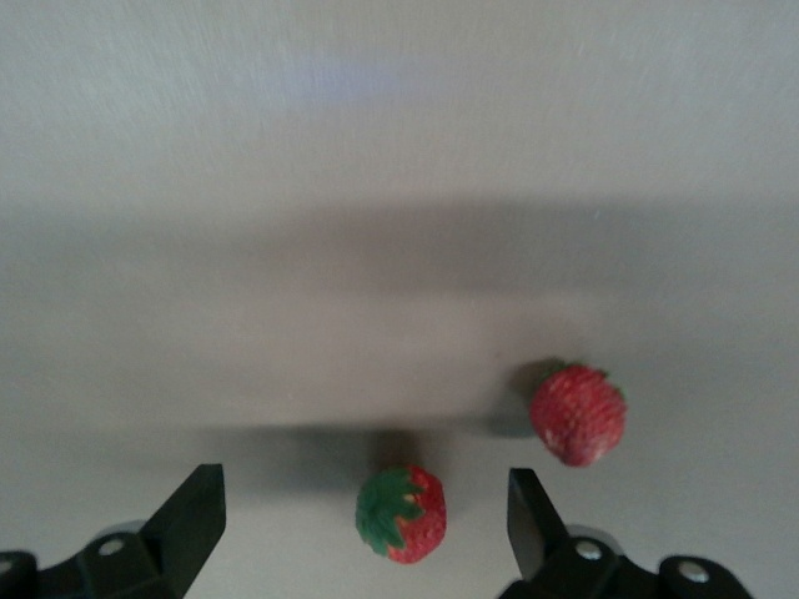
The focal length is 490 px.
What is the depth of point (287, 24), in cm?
13.8
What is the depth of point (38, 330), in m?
0.162
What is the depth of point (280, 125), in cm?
14.6
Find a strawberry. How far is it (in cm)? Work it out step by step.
Pixel: (401, 514)
Endpoints: (356, 514), (445, 514)
Size in pixels = 445 - 356 = 89 px
Actual size ≈ 3.0 cm
Depth = focal length × actual size / size in pixels = 490 × 3.0 / 89 = 16.5 cm
